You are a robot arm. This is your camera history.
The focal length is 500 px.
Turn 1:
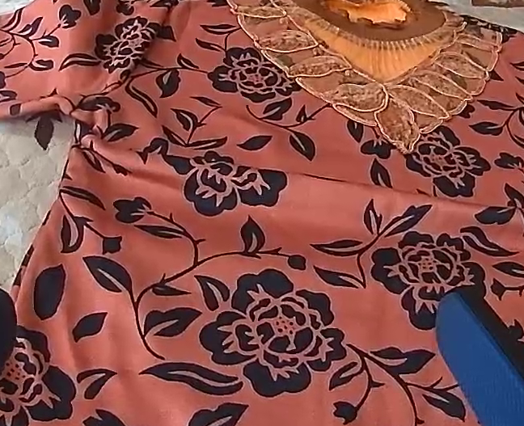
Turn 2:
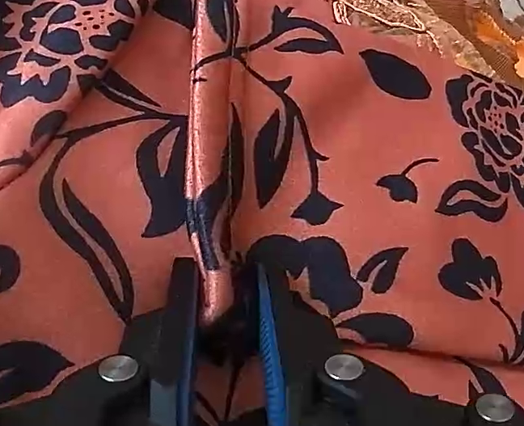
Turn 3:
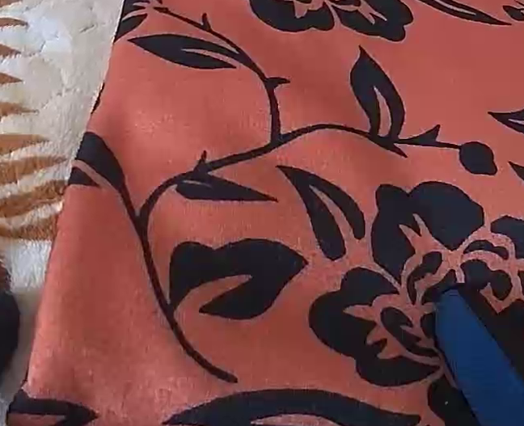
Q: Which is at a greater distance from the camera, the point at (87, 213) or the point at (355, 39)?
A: the point at (355, 39)
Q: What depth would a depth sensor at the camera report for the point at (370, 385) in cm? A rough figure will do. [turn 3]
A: about 9 centimetres
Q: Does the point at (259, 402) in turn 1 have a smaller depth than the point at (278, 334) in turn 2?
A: no
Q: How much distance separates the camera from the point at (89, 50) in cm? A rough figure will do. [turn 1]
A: about 38 centimetres
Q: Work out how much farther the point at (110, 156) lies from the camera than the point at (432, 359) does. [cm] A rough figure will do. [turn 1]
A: about 6 centimetres
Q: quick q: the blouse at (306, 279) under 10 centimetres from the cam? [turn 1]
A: no
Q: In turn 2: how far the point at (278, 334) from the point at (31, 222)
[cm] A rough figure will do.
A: about 6 centimetres
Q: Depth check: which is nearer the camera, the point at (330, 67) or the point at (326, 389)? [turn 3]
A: the point at (326, 389)
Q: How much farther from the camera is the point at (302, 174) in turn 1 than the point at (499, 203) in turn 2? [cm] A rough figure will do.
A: 16 centimetres
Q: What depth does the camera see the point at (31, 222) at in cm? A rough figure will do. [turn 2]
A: about 10 centimetres
